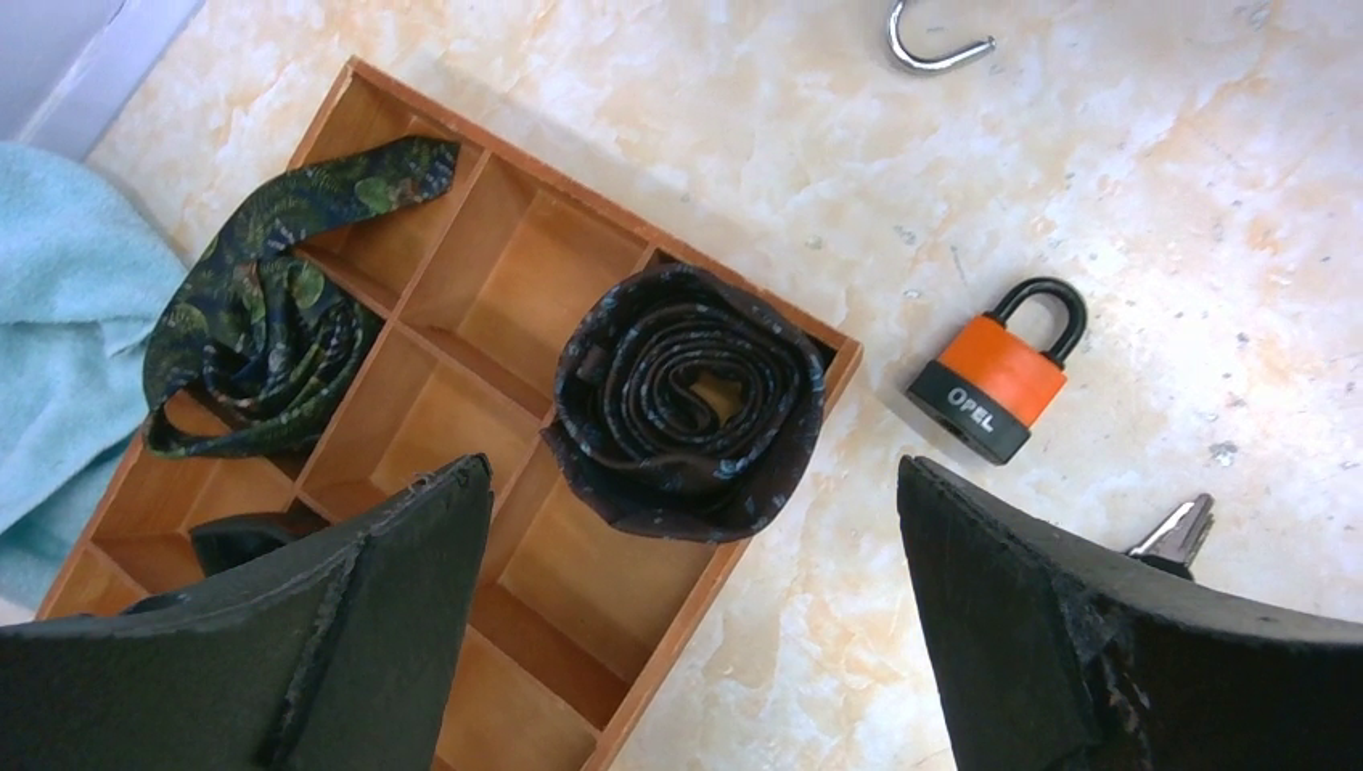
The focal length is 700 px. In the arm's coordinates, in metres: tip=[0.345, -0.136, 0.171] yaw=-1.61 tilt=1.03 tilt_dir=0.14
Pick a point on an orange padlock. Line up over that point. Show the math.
Orange padlock: at (997, 378)
Spot straight below the gripper: (766, 476)
Error right in the picture ≈ 0.080 m
Error up in the picture ≈ 0.036 m
Picture right, in the arm's axes = (cos(yaw), sin(yaw)) = (cos(-1.61), sin(-1.61)) = (-0.039, -0.999)
Picture up, in the arm's axes = (-sin(yaw), cos(yaw)) = (0.999, -0.039)
Move = error right × picture right + error up × picture up = 0.080 × (-0.039, -0.999) + 0.036 × (0.999, -0.039) = (0.033, -0.081) m
Goal = tip + move = (0.345, -0.136) + (0.033, -0.081) = (0.378, -0.217) m
Length of the move = √(0.033² + (-0.081)²) = 0.087 m
Lined up to begin with (within 0.02 m)? 0.087 ≥ 0.02, so no
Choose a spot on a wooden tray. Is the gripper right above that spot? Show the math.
Wooden tray: at (547, 273)
Spot straight below the gripper: (766, 476)
Error right in the picture ≈ -0.112 m
Error up in the picture ≈ 0.095 m
Picture right, in the arm's axes = (cos(yaw), sin(yaw)) = (cos(-1.61), sin(-1.61)) = (-0.039, -0.999)
Picture up, in the arm's axes = (-sin(yaw), cos(yaw)) = (0.999, -0.039)
Move = error right × picture right + error up × picture up = -0.112 × (-0.039, -0.999) + 0.095 × (0.999, -0.039) = (0.099, 0.108) m
Goal = tip + move = (0.345, -0.136) + (0.099, 0.108) = (0.444, -0.028) m
Length of the move = √(0.099² + 0.108²) = 0.147 m
Lined up (within 0.02 m)? 0.147 ≥ 0.02, so no
